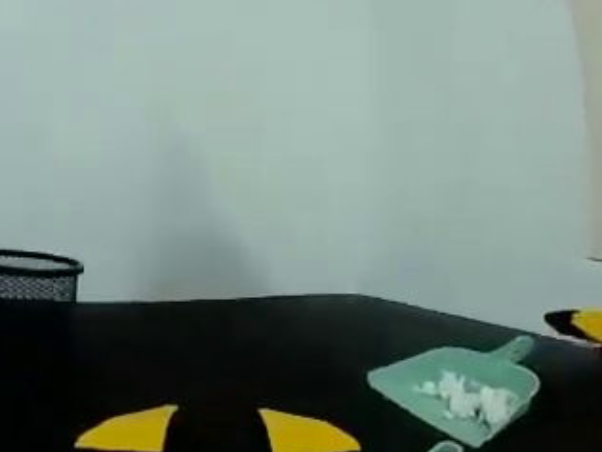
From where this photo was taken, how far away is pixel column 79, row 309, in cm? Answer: 45 cm.
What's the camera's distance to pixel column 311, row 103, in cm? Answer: The camera is 79 cm from pixel column 311, row 103.
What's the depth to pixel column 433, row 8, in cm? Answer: Pixel column 433, row 8 sits about 82 cm away.
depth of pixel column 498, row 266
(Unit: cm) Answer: That's 74 cm.
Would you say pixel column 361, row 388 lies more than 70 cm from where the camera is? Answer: No.
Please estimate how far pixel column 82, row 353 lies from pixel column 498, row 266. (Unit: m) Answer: I get 0.73 m.
